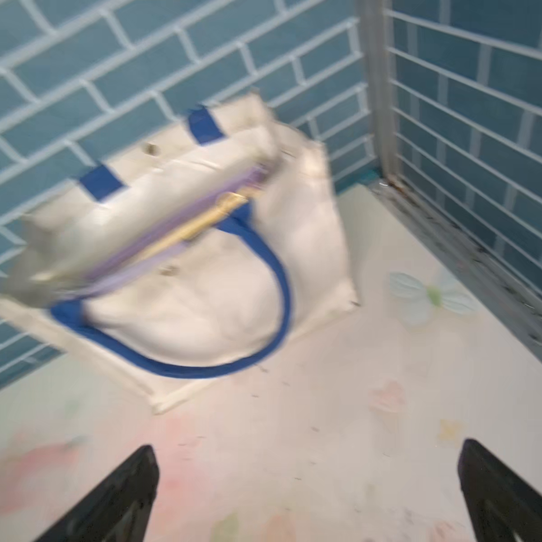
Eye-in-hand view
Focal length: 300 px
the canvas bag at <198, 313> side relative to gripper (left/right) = left
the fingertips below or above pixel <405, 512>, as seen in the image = above
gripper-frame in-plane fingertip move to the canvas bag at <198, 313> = 9.8 centimeters left; 6.9 centimeters down
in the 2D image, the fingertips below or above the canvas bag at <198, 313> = below
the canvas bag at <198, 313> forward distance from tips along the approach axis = 18.4 centimeters
